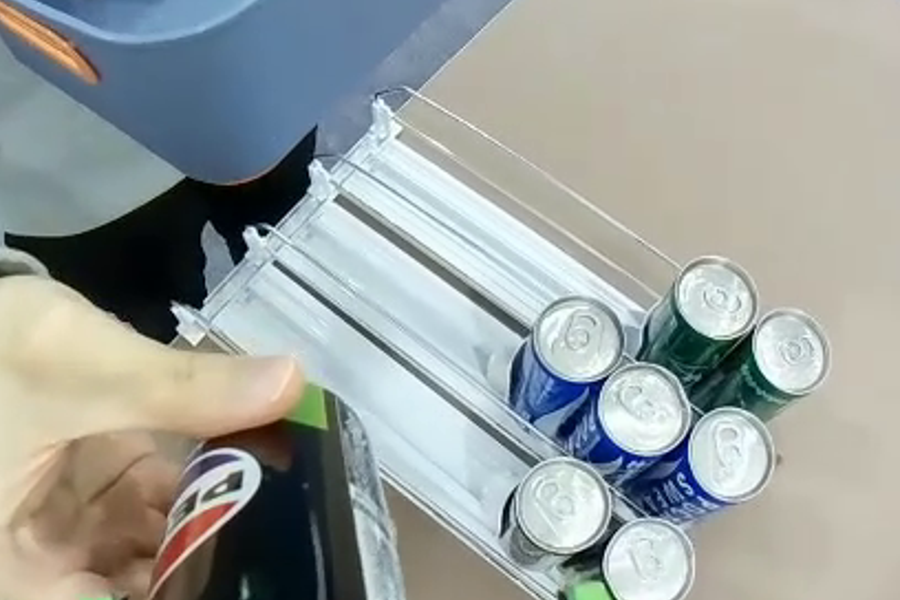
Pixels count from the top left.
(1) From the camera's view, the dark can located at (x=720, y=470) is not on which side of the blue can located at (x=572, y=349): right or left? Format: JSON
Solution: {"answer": "left"}
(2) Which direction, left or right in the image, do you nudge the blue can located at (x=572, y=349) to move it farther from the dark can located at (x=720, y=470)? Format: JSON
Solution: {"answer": "left"}
